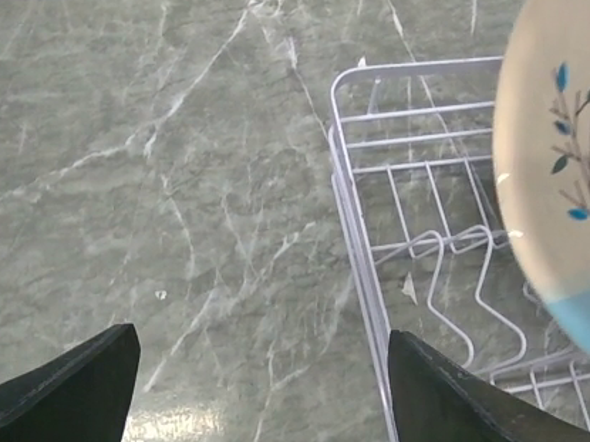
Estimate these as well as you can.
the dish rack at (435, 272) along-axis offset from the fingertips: 7 in.
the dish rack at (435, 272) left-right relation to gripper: Right.
